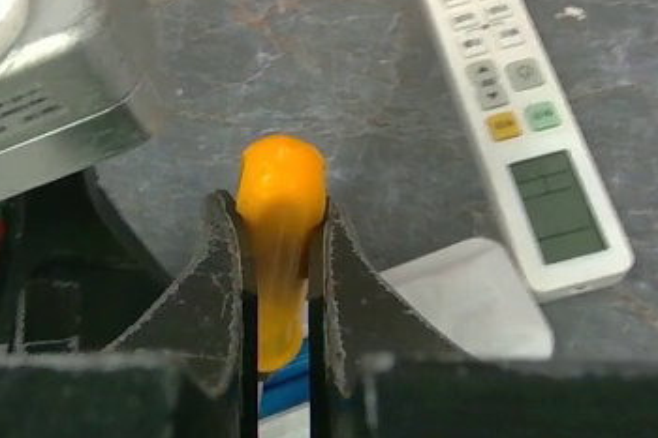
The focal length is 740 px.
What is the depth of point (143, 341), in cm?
8.5
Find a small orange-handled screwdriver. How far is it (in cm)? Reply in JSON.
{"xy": [282, 185], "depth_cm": 12.4}
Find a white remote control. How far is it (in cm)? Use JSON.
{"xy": [566, 239], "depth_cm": 24.2}
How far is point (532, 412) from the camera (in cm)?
3.3
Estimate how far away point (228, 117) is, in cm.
30.4
